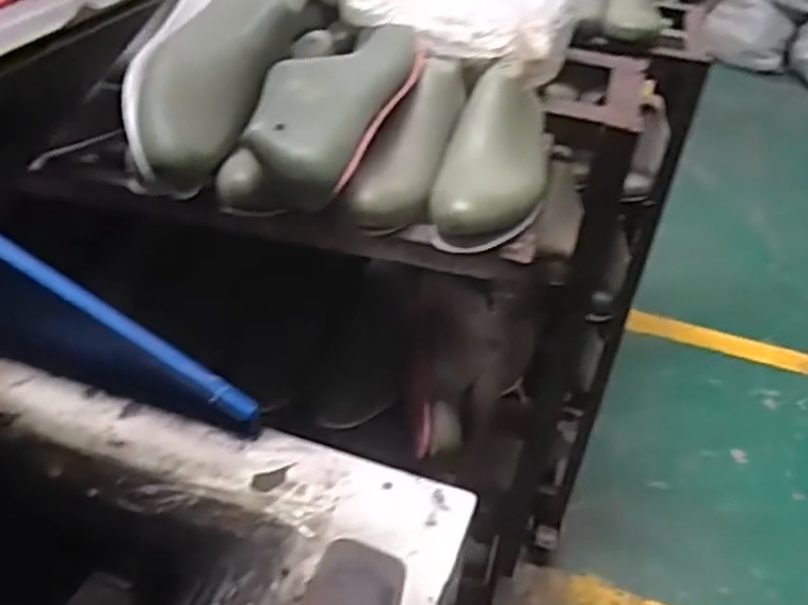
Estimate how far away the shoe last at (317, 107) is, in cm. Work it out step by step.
Edge pixels: (381, 26), (255, 213)
Physical span ≈ 19.4 cm
Apparent span = √((381 − 255)² + (213 − 26)²) = 225 px
Focal length ≈ 800 px
Distance from the camera = focal length × physical span / apparent span = 800 × 19.4 / 225 = 69.0 cm
